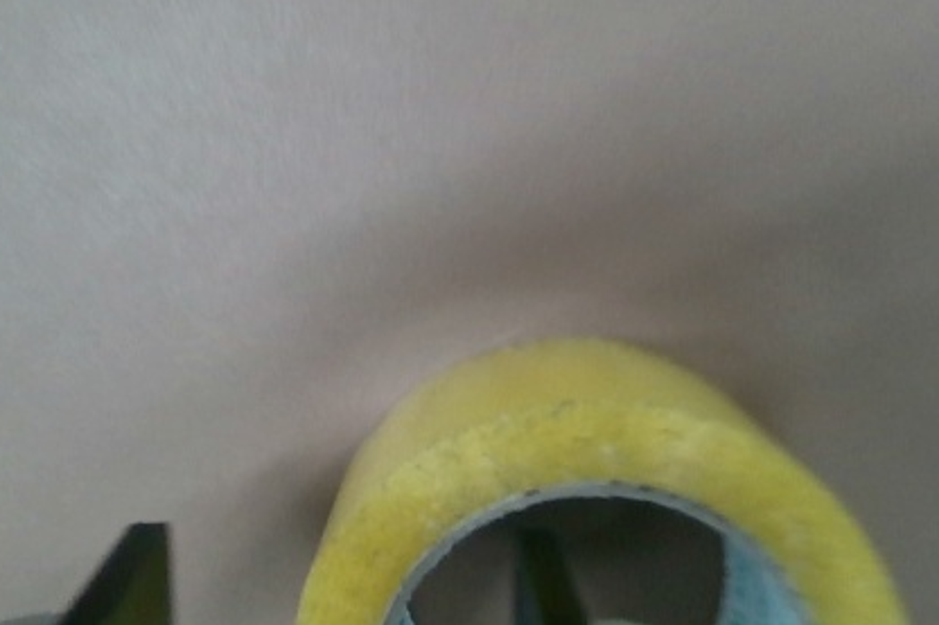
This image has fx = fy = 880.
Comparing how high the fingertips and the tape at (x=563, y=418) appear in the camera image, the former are lower.
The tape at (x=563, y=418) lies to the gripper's right.
